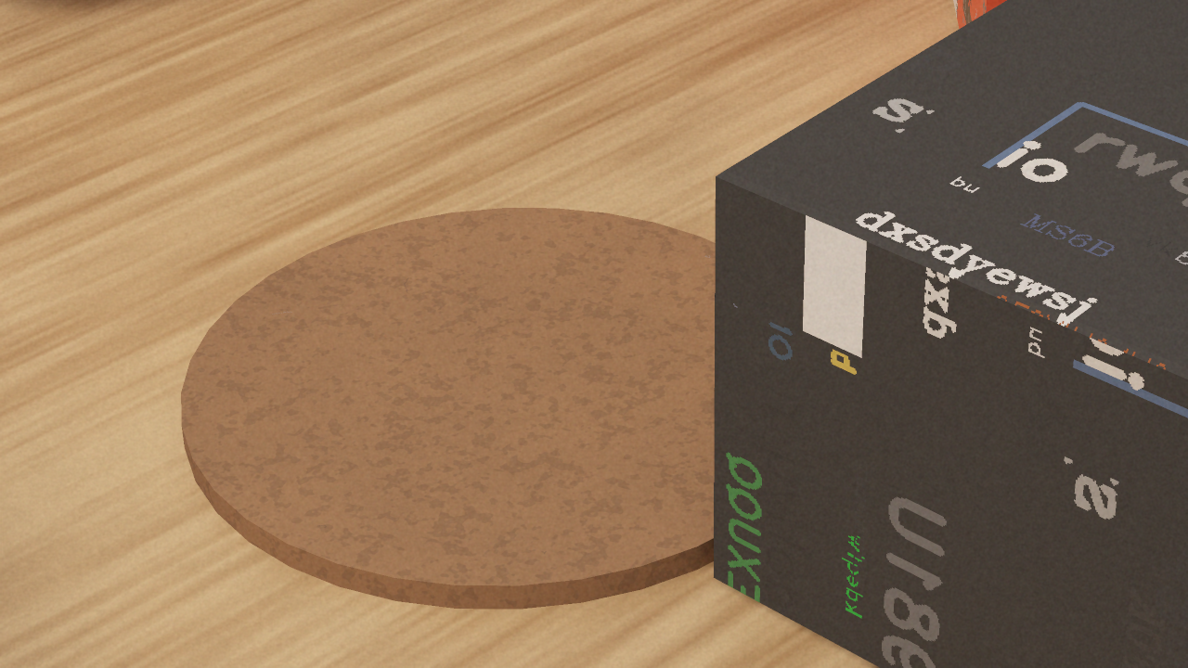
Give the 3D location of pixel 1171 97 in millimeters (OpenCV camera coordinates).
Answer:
(73, -30, 337)

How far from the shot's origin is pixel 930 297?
309 millimetres

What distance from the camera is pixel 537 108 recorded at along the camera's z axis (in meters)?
0.470

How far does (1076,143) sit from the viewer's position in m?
0.329

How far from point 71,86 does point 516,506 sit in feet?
0.506

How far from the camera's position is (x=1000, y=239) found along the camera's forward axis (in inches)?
12.22

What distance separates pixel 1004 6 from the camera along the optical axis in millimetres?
359

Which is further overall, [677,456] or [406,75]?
[406,75]

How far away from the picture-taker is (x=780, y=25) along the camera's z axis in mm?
494

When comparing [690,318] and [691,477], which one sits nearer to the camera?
[691,477]

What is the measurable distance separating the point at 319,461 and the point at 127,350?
0.048m

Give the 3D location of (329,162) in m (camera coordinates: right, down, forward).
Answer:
(-0.045, -0.029, 0.456)

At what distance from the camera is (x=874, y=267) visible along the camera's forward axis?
0.313 meters

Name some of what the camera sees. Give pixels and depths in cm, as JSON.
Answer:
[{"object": "coaster", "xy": [470, 409], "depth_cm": 38.8}]

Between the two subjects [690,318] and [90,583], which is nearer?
[90,583]

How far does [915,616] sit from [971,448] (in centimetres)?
3.0

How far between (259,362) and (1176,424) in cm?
15.6

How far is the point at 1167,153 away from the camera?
326mm
